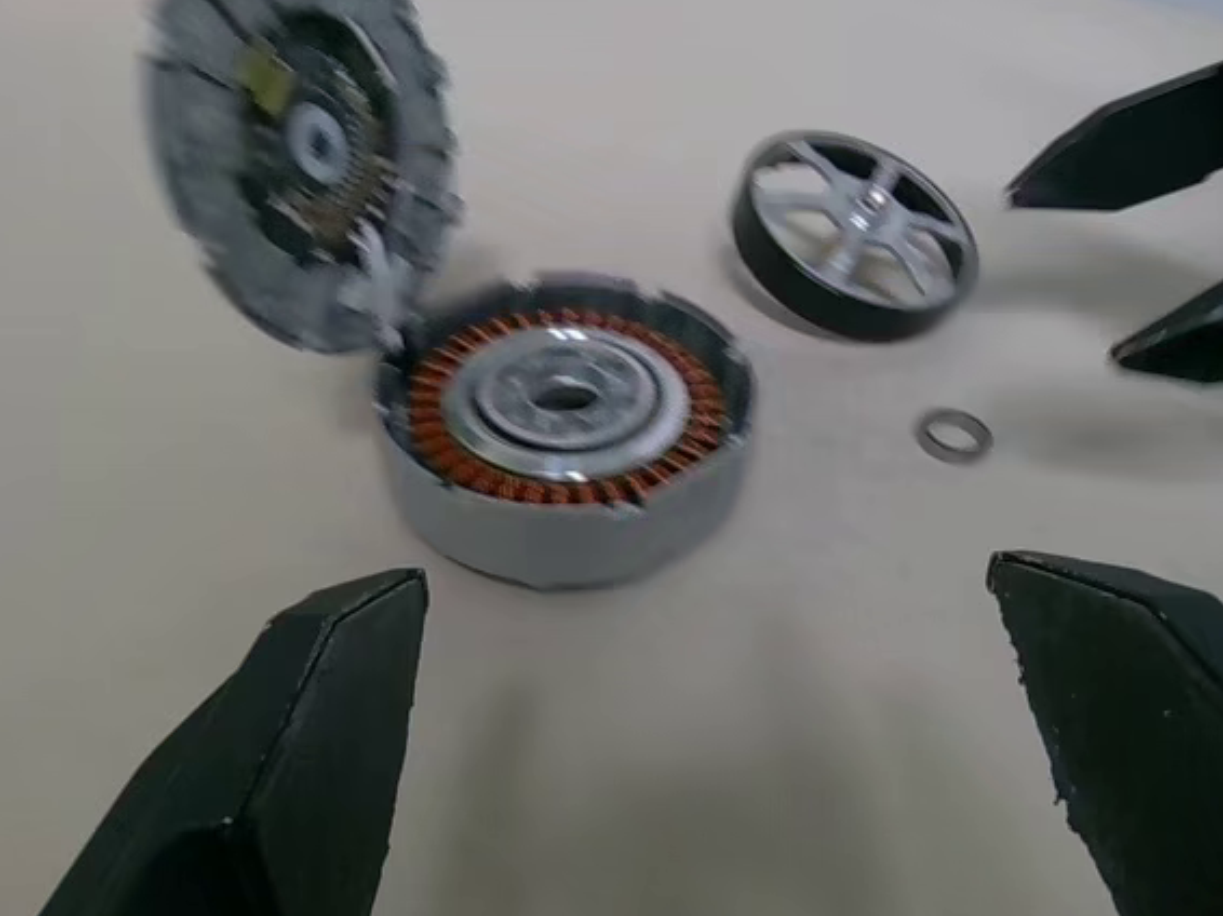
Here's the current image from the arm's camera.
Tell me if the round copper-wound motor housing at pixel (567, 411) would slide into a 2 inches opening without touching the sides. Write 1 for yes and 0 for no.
0

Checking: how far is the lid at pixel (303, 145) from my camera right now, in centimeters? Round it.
It's roughly 15 centimeters from the lens.

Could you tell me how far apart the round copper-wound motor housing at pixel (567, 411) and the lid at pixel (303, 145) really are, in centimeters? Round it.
Around 7 centimeters, point to point.

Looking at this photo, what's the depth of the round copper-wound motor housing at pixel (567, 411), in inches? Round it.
It's 7 inches away.

